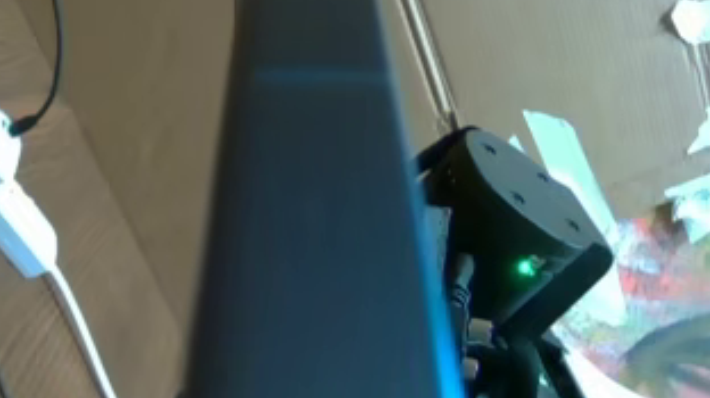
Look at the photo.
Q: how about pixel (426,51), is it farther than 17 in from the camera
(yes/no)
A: yes
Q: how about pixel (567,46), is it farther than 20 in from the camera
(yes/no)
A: yes
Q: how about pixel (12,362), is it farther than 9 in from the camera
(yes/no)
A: yes
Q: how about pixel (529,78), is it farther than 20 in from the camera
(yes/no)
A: yes
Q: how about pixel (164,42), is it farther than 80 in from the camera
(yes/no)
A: no
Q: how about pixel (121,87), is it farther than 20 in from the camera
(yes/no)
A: yes
